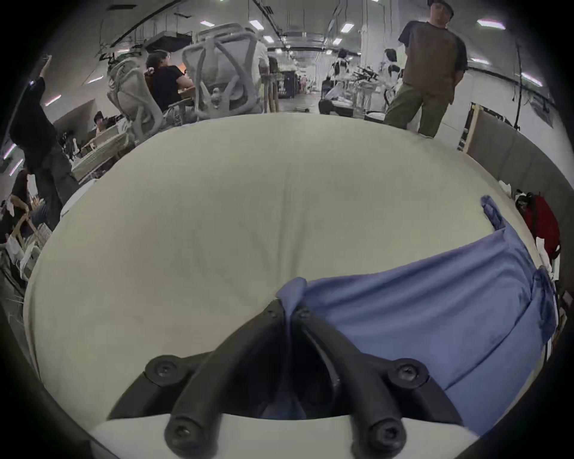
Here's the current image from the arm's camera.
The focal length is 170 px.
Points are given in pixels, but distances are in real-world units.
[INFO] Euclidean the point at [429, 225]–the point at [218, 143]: 19.4 inches.
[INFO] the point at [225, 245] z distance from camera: 6.5 inches.
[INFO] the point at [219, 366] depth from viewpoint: 2.0 inches.
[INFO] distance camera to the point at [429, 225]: 7.2 inches.
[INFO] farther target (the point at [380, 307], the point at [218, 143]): The point at [218, 143].
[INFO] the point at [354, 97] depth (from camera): 106.7 inches.
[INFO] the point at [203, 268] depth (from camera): 5.8 inches.
